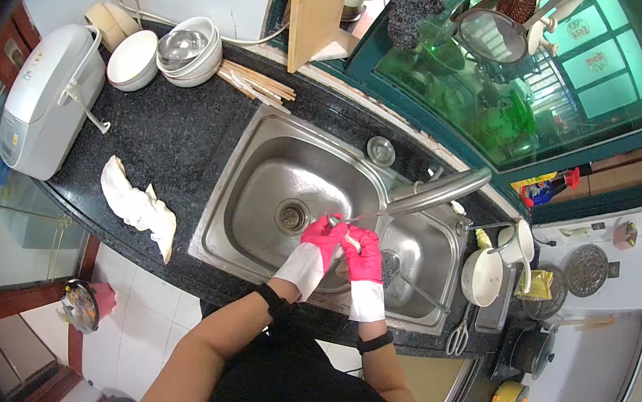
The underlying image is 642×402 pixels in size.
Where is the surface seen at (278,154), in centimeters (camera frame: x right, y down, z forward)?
(-12.1, -13.3, 67.9)

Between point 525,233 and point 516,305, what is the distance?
36.2cm

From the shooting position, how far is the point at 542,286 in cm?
62.7

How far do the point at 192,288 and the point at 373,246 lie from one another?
1.228 ft

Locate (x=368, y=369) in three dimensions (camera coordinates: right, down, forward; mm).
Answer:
(85, 309, 367)

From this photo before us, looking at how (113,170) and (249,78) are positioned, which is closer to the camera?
(113,170)

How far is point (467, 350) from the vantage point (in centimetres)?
64.3

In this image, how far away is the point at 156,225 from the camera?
415mm

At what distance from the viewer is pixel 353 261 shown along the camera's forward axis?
442 millimetres

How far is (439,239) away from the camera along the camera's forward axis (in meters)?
0.897

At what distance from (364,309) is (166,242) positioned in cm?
40.7

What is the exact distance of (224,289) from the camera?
0.447 meters

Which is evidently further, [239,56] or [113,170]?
[239,56]

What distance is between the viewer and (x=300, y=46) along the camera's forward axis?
40.5 cm

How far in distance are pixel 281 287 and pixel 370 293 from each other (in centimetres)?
16.6

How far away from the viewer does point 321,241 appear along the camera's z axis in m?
0.421

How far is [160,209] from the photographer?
41.9 centimetres

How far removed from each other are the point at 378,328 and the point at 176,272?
414 millimetres

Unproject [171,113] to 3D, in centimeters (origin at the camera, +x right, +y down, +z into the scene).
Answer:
(-35.2, -20.6, 47.0)

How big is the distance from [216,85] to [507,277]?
120.8cm
